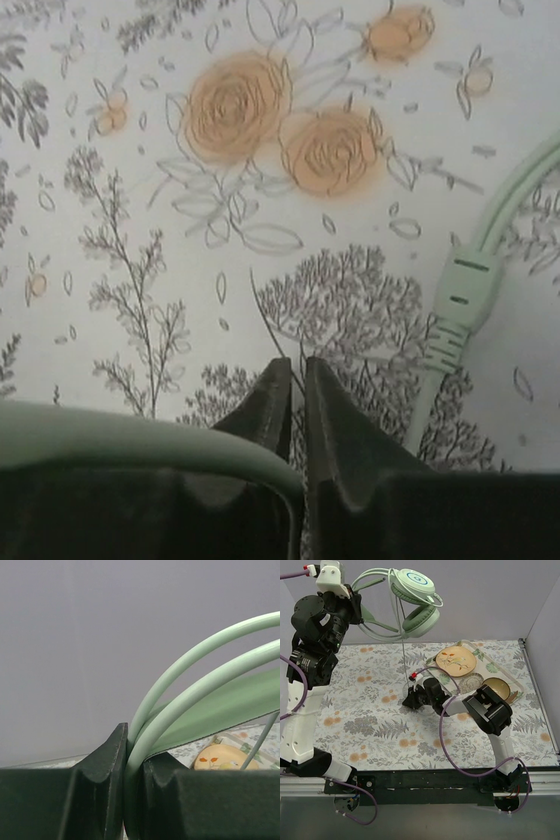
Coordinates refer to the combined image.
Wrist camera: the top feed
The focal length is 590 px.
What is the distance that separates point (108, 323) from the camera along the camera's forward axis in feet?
0.630

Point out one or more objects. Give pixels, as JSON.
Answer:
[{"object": "cable", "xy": [49, 433]}]

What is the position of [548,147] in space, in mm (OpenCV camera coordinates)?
(67, -33, 143)

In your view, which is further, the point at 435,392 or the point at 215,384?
the point at 215,384

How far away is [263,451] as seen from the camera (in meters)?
0.086

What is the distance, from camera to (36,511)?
1.29 inches

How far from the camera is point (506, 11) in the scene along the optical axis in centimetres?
15.7

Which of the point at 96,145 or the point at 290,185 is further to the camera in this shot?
the point at 96,145

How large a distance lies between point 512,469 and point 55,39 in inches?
9.04

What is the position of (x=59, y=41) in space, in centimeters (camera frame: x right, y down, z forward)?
(-8.9, -9.6, 24.1)

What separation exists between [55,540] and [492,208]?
13.5 cm

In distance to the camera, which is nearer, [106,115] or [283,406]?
[283,406]

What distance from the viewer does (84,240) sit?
0.206 m

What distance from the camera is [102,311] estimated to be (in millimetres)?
194

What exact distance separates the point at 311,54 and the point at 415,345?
9.7 centimetres

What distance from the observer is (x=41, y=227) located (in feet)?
0.714

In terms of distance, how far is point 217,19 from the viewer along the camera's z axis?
0.670 feet

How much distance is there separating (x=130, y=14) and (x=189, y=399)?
0.149 m
